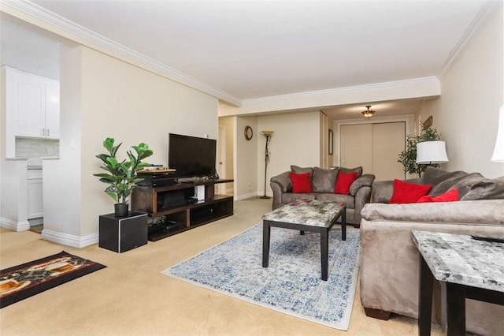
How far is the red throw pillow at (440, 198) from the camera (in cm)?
185.8
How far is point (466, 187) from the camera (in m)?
1.97
